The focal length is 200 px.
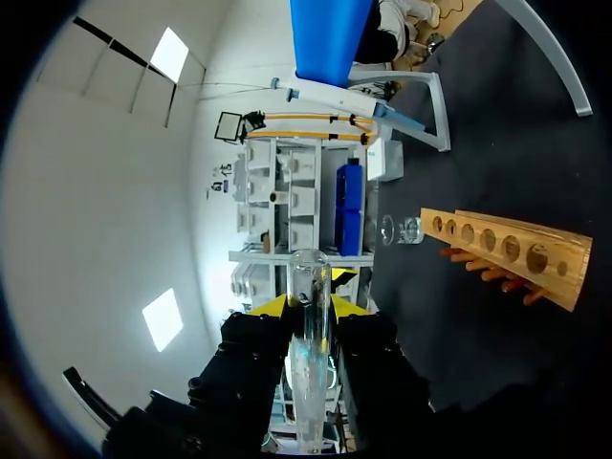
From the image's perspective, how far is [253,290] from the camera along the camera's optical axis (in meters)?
1.978

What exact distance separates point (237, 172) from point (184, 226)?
1031 millimetres

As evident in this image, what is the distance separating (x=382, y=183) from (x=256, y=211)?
1.518m

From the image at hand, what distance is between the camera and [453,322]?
245 millimetres

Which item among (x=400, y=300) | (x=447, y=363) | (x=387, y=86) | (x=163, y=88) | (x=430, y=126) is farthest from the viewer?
(x=387, y=86)

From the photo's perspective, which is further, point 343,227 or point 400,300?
point 343,227

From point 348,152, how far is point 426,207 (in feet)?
6.741

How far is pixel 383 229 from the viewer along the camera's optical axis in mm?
434

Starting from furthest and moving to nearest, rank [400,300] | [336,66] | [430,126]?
[400,300] → [430,126] → [336,66]

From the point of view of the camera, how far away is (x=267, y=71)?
2112 mm

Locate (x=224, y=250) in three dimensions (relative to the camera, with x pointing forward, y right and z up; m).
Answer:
(2.480, -1.132, -0.350)

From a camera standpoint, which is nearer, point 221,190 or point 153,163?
point 153,163

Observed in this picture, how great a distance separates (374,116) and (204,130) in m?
2.767

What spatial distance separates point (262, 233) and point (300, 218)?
48.4 centimetres

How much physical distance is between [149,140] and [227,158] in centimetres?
104.6

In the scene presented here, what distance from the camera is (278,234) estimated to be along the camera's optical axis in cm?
230.4

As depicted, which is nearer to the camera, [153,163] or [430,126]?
[430,126]

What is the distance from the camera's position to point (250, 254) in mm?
1913

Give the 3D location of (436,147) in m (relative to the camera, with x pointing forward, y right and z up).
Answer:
(0.292, 0.227, 0.136)

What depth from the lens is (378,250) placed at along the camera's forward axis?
691 mm

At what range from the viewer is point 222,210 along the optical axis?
2.405 metres

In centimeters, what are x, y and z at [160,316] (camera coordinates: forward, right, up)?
(160.0, -166.3, -102.7)

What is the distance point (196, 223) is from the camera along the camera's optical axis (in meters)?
2.444
